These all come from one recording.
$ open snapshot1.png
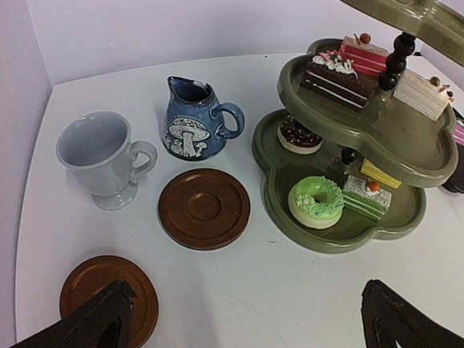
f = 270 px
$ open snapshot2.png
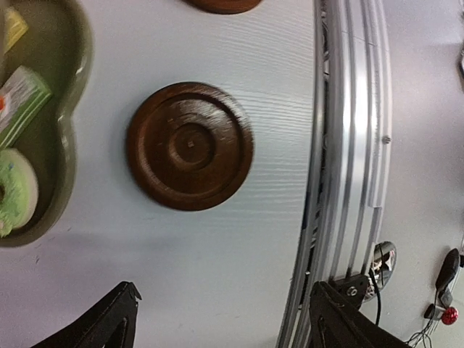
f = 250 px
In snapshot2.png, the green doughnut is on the left.
